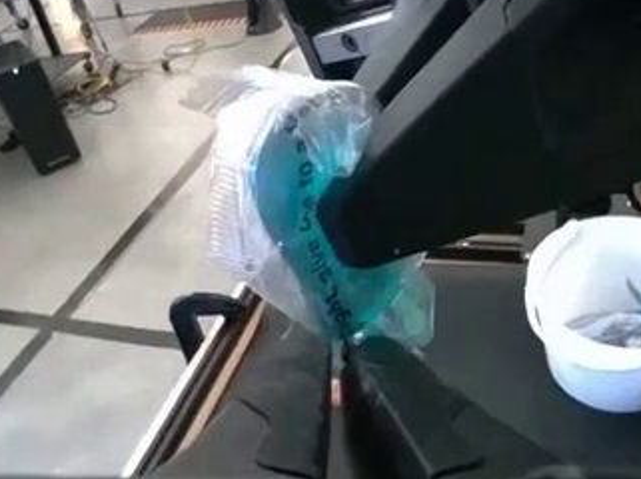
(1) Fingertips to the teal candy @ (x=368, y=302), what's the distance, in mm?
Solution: 16 mm
